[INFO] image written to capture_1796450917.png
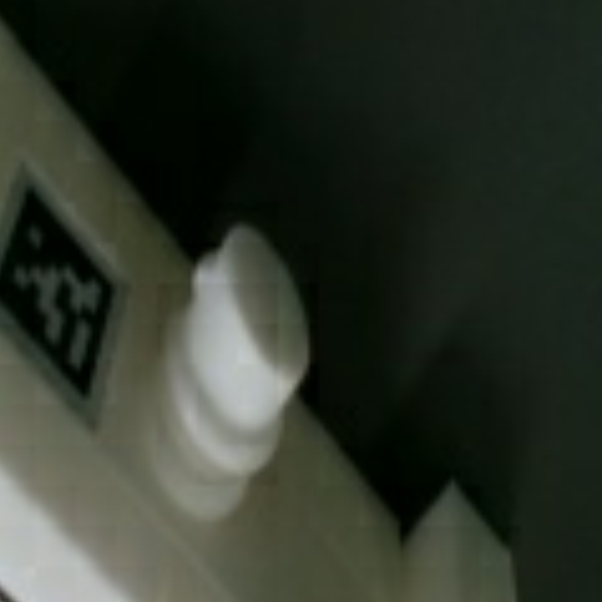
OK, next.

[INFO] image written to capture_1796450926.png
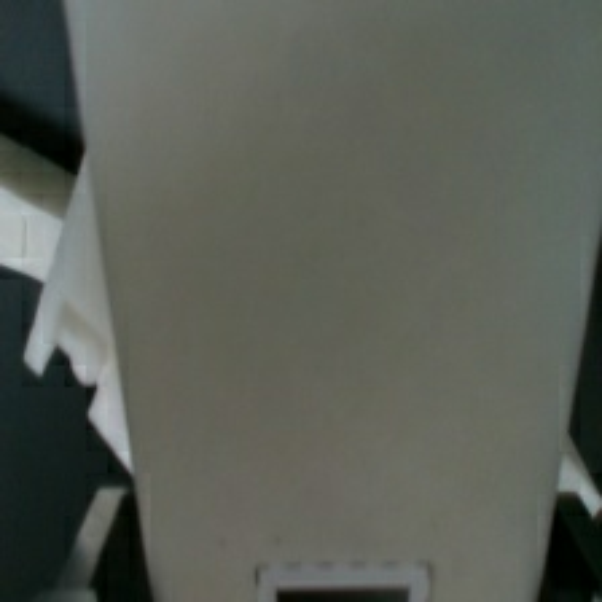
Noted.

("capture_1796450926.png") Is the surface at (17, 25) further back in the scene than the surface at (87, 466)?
No
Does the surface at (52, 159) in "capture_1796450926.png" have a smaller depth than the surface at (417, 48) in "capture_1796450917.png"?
No
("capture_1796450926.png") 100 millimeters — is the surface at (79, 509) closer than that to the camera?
No
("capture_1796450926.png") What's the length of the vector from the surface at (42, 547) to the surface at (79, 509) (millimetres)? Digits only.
33
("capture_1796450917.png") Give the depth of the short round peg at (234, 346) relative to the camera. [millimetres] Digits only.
139
